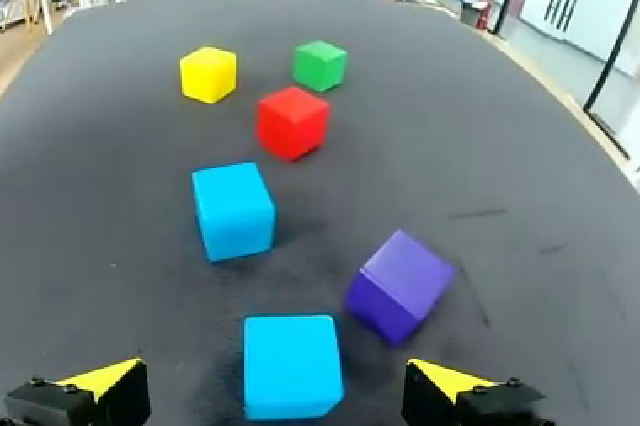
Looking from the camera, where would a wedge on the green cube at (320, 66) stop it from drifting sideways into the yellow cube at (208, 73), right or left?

left

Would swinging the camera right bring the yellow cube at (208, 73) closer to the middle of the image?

no

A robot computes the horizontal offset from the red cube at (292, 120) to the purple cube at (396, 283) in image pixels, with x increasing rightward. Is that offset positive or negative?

positive

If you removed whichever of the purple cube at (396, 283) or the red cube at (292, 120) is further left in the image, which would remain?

the purple cube

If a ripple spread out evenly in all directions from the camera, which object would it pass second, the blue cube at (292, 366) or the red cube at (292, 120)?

the red cube

